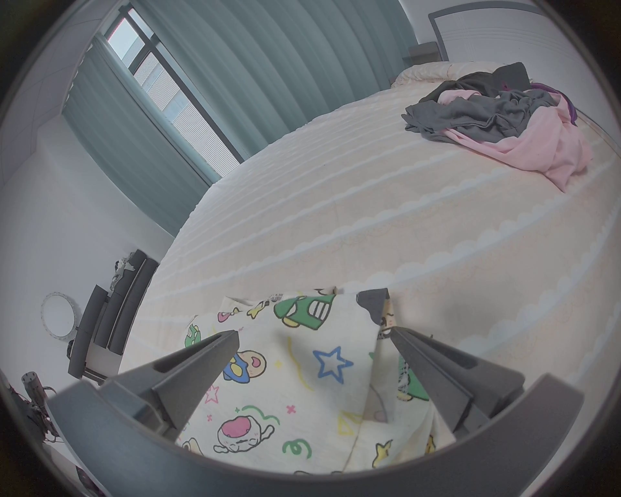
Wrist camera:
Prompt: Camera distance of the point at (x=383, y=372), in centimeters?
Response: Depth: 8.1 centimeters.

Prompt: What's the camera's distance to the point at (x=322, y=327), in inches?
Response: I'd estimate 4.0 inches.

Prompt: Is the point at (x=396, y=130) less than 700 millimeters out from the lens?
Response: Yes

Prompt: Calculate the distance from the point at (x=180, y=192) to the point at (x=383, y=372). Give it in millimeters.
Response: About 2134 millimeters, straight-line.

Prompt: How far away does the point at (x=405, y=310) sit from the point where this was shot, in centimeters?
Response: About 11.9 centimeters from the camera.

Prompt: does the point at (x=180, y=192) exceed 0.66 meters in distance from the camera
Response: Yes

